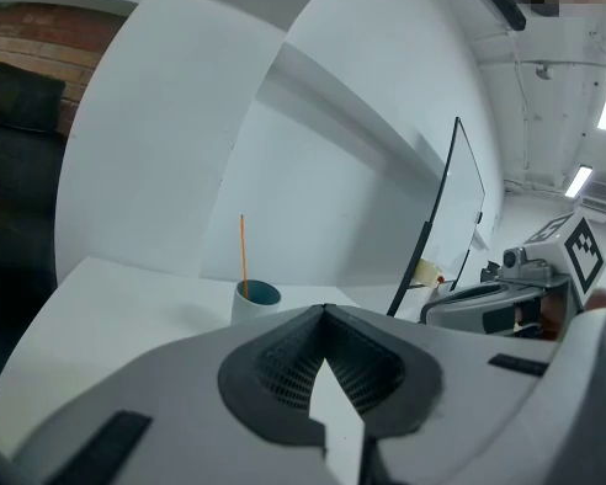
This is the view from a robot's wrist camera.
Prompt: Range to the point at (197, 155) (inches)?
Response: 14.6

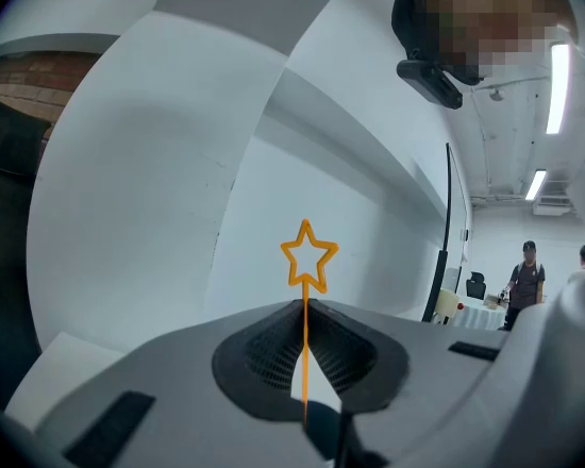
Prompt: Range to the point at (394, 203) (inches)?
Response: 32.7

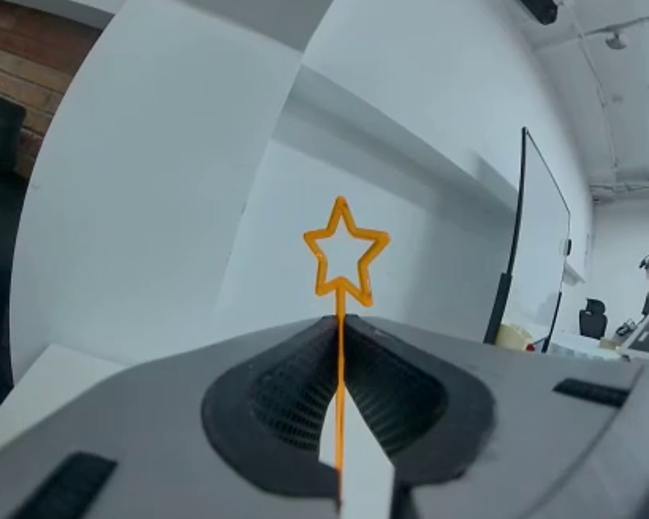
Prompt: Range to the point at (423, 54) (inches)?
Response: 22.6

